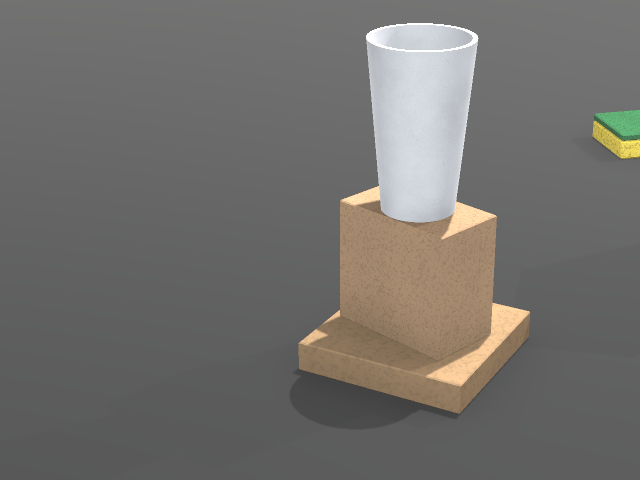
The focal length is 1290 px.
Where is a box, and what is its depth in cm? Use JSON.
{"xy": [417, 275], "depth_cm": 78.8}
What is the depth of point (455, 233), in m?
0.77
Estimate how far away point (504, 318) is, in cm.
85.0
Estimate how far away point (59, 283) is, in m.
0.95
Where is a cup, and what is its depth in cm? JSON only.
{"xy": [420, 115], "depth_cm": 75.2}
